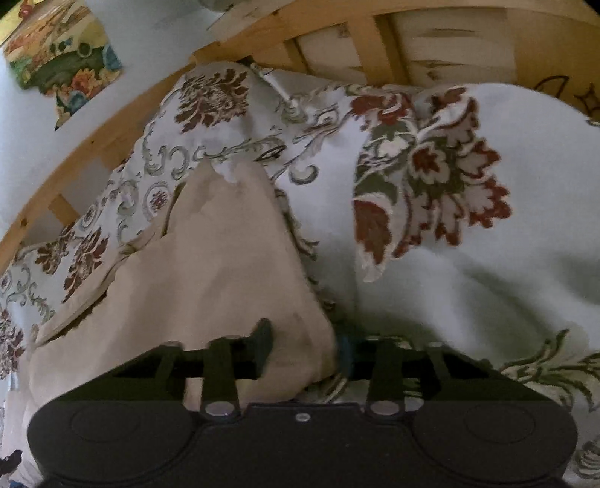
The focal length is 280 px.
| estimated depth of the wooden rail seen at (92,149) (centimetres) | 51.4 |
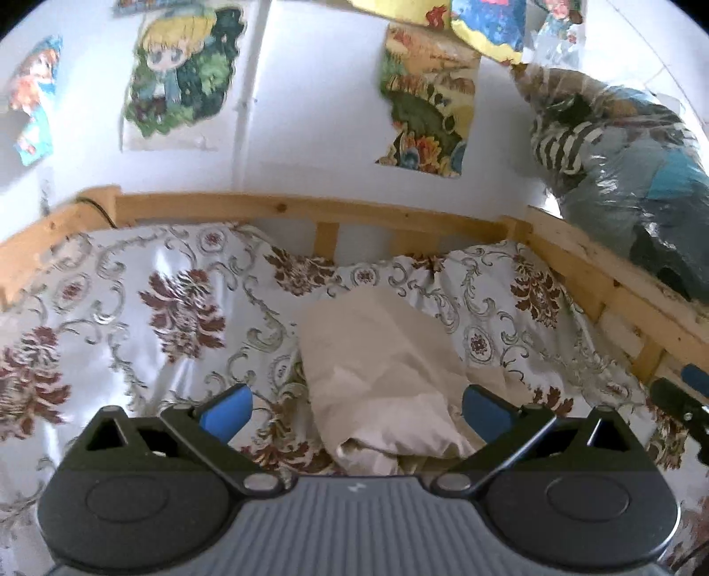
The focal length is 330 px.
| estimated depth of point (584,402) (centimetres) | 42.7 |
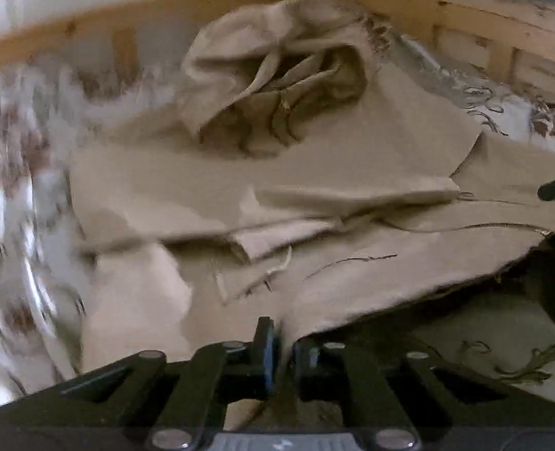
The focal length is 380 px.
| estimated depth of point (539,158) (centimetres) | 42.1 |
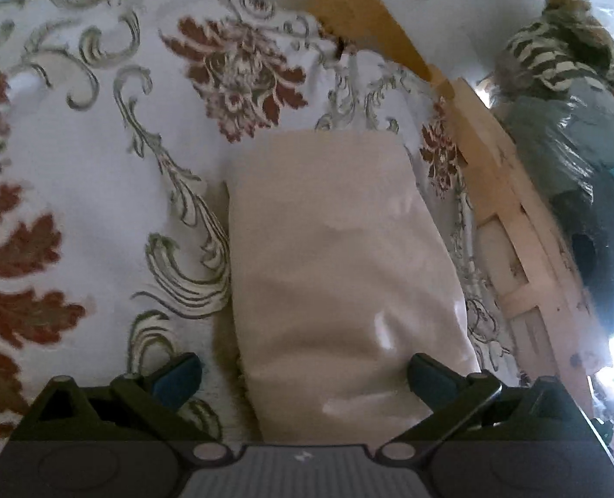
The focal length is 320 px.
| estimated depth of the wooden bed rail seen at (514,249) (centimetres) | 50.6 |
